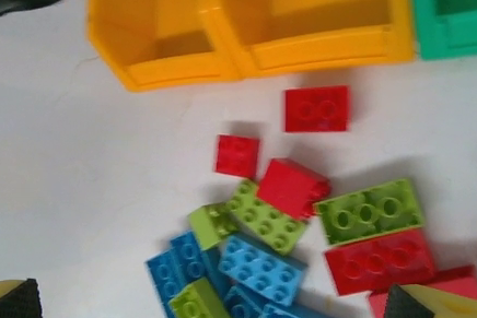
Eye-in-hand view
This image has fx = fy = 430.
The green bin @ (472, 30) would end up on which side, right or left, if the picture were turned through 180°? -> left
Turning the image 90 degrees counterclockwise, in which half would the green bin @ (472, 30) land, bottom or top? -> top
